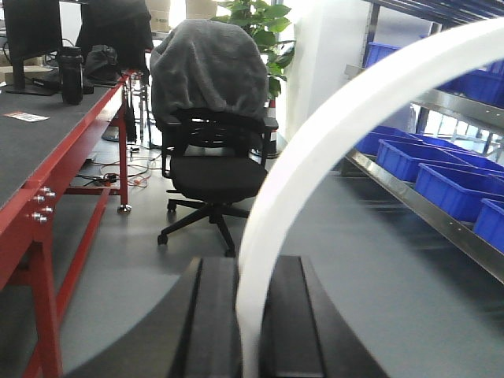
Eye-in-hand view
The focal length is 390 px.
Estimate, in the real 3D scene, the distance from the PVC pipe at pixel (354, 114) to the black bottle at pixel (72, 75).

Approximately 61.8 inches

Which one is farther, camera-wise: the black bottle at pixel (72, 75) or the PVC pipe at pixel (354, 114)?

The black bottle

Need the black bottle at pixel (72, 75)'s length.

Approximately 8.2 inches

